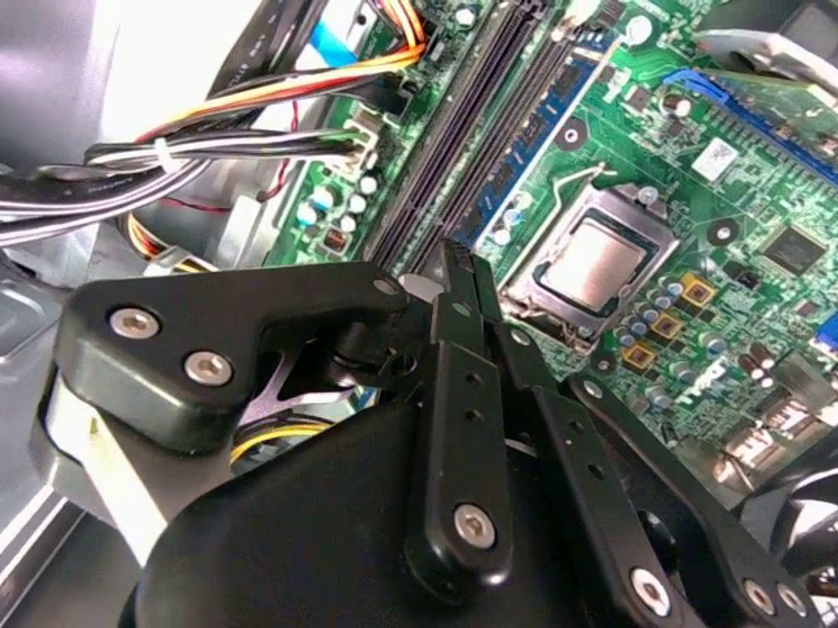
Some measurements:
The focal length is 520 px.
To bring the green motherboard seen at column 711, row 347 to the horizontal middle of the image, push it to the left.
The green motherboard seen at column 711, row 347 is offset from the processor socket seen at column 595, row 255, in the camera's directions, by 2.3 inches to the right, 1.5 inches down and 0.8 inches forward.
